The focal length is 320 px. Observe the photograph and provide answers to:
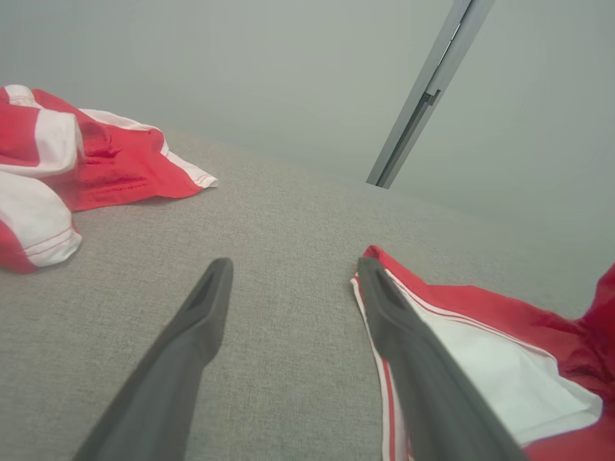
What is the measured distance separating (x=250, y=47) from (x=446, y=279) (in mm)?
573

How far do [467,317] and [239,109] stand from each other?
62.0 cm

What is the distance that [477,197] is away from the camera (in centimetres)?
86.2

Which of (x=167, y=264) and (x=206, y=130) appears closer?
(x=167, y=264)

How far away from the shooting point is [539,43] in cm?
63.7

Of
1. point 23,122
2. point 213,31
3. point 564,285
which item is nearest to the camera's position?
point 23,122

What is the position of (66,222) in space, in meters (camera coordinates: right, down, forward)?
(-0.162, -0.005, 0.205)

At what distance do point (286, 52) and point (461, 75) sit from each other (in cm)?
37.9

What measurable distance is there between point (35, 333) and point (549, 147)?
996mm

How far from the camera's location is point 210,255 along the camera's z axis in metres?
0.253

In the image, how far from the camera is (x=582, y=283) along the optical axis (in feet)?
1.493

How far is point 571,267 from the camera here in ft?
1.621

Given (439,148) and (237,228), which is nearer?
(237,228)

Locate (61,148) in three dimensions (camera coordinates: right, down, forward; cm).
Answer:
(-18.3, -6.1, 22.5)

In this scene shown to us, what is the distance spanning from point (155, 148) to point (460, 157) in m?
0.720

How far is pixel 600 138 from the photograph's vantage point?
0.760 meters

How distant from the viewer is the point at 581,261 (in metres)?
0.544

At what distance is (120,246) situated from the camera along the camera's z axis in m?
0.233

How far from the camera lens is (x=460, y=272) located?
355 mm

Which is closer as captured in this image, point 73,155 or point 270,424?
point 270,424

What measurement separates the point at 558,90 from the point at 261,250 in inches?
31.47

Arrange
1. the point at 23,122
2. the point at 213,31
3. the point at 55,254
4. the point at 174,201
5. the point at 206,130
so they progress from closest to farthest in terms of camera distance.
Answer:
the point at 55,254 → the point at 23,122 → the point at 174,201 → the point at 213,31 → the point at 206,130

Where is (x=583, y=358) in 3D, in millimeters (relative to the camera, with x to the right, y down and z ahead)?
(231, 108, 265)
